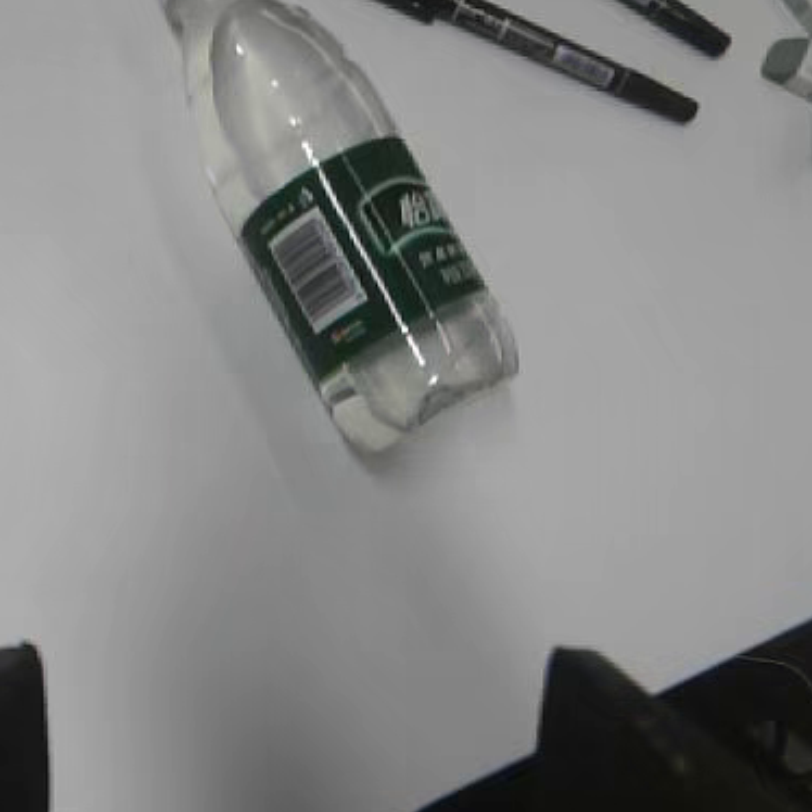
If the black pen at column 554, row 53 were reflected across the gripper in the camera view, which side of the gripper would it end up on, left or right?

Left

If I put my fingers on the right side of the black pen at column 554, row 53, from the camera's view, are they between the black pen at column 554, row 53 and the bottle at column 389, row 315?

No

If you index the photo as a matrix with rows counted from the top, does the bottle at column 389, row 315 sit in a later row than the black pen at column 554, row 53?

Yes

